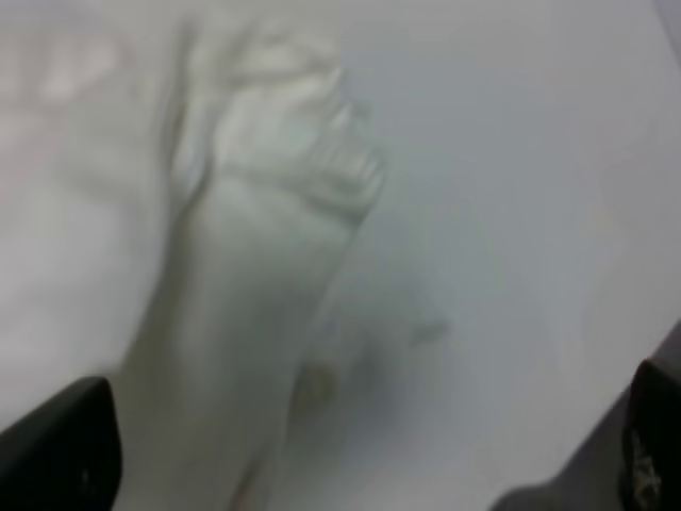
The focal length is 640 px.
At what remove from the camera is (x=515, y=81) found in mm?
452

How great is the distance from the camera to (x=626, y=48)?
0.513 meters

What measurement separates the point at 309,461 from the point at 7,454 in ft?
0.776

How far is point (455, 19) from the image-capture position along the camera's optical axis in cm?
43.7

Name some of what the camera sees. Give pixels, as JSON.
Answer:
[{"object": "cloth", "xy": [233, 266]}]

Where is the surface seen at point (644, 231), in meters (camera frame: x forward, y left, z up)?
(0.481, -0.220, 0.021)

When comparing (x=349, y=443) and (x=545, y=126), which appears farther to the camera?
(x=545, y=126)

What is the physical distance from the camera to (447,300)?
0.386 meters

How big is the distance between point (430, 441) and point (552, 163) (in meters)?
0.214

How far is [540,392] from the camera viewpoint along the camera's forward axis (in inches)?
16.13

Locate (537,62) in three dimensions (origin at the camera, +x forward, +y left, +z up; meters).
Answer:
(0.467, -0.137, 0.142)

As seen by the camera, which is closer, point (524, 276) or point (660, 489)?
point (660, 489)

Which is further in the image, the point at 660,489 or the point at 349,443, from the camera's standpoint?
the point at 349,443

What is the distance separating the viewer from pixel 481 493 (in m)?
0.370

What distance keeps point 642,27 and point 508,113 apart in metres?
0.177

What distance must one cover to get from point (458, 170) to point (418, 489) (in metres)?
0.191

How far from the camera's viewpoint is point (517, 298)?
41.4 cm

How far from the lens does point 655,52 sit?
1.725 ft
